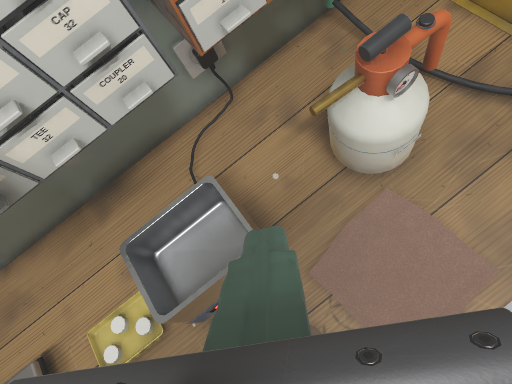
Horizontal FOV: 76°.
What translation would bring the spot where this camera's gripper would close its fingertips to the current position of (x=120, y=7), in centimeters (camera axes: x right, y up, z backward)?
(-13.8, 20.9, -13.6)

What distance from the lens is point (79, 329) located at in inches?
24.51

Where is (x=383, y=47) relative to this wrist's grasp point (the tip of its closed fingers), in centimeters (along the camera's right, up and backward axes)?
(13.7, 19.4, -18.9)

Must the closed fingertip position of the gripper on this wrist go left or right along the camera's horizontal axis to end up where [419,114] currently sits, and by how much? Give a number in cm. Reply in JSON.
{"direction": "right", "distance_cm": 21.6}

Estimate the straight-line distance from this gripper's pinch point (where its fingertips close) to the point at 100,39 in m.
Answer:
0.272

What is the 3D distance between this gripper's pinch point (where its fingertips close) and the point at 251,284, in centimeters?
6.3

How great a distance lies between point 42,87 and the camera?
1.083 feet

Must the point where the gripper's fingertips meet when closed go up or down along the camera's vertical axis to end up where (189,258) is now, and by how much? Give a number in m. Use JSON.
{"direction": "down", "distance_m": 0.078}

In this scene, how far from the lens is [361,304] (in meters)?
0.512

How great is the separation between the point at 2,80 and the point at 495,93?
695 millimetres

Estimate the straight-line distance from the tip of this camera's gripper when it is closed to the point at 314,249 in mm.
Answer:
396

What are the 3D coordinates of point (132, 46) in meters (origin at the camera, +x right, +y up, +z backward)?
(-0.132, 0.156, -0.354)

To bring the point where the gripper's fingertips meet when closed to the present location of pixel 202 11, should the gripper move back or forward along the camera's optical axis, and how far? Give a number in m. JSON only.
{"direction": "forward", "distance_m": 0.189}

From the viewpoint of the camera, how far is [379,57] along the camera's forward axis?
1.297 feet

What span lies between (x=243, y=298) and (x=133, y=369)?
0.150 ft

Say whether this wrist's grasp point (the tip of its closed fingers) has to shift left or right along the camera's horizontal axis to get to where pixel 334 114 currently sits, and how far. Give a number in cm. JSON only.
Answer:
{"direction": "right", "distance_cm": 10.8}

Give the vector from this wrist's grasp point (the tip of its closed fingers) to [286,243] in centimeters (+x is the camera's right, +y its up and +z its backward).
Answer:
(0.8, 0.6, 2.1)

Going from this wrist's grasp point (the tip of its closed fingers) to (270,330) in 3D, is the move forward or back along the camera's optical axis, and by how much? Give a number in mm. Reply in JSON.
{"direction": "back", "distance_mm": 92}

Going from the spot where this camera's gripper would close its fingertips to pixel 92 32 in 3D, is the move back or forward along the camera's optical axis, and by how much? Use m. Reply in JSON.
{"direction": "forward", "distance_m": 0.137}
